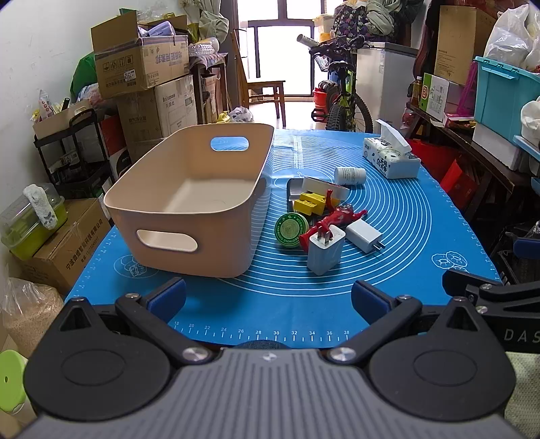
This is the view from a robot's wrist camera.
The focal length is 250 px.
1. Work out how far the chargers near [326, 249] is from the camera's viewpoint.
11.9 inches or so.
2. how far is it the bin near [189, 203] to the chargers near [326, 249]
Looks like 11.4 inches.
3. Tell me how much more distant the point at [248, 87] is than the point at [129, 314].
It's 77.4 inches deeper.
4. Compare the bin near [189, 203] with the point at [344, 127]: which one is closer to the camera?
It looks like the bin near [189, 203] is nearer.
